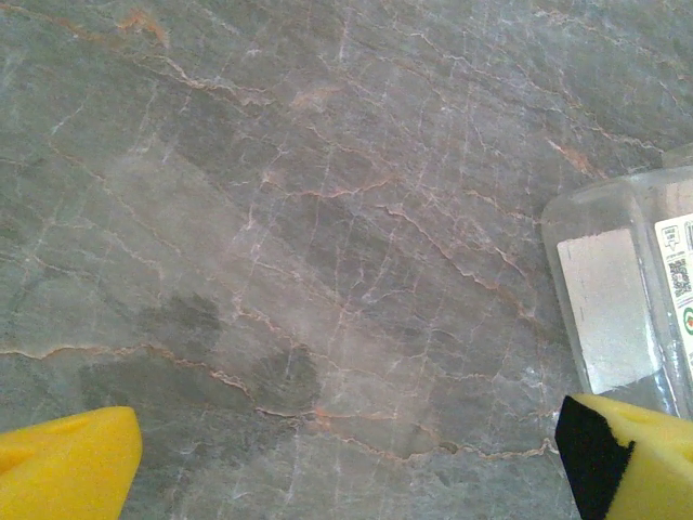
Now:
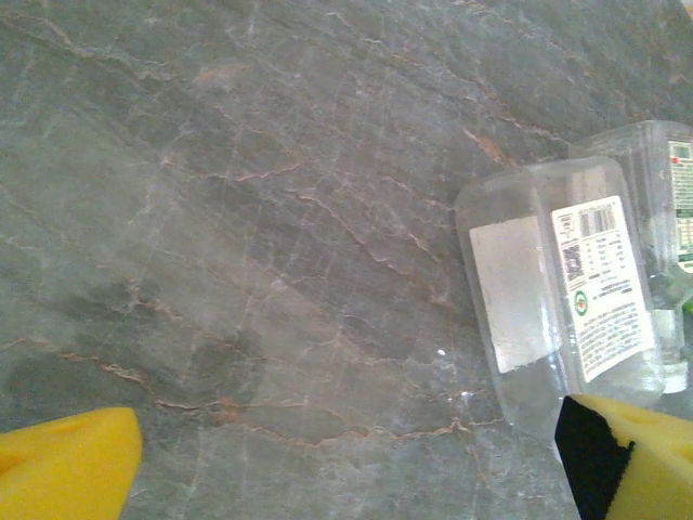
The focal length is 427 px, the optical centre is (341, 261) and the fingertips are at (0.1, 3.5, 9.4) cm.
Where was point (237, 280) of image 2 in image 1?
[330, 293]
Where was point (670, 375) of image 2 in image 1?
out of view
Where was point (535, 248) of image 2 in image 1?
[634, 262]
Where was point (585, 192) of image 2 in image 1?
[690, 202]
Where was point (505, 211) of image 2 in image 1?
[598, 224]
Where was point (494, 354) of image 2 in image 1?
[587, 373]
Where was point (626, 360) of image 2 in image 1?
out of view
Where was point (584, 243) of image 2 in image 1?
[691, 257]
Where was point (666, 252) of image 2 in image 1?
out of view
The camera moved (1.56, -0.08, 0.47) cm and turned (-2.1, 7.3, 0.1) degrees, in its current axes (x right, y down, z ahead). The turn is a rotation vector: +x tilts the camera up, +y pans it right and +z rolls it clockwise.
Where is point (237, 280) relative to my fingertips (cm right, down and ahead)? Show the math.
Same point in image 1: (330, 293)
Lens distortion: small
Without the rotation = (330, 293) rotated by (2.1, -7.3, -0.1) degrees = (275, 278)
Disparity in x = 275 - 237 = 38 px
Pixels from centre = 275 - 341 = -66 px
Depth = (focal length × move right - pixels from centre × move ahead) / disparity = (427 × 1.56 - (-66) × 0.47) / 38 = (666.12 - (-31.02)) / 38 = 697.14 / 38 = 18.3 cm
Right of the camera = (x - centre x) × depth / focal length = (237 - 341) × 18.3 / 427 = -4.5 cm
Down from the camera = (y - centre y) × depth / focal length = (280 - 261) × 18.3 / 427 = 0.8 cm
Offset = (right, down, depth) - fingertips = (-4.5, 0.8, 18.3) - (0.1, 3.5, 9.4) = (-4.6, -2.7, 8.9) cm
Between the fingers? no
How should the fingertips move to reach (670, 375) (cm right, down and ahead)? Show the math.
Same point in image 1: out of view, so can't triangulate
Depth by eye ≈ 25.4 cm
Right of the camera ≈ 19.9 cm
Down from the camera ≈ 6.9 cm
Offset = (right, down, depth) - fingertips = (19.9, 6.9, 25.4) - (0.1, 3.5, 9.4) = (19.8, 3.4, 16.0) cm
Between the fingers? no
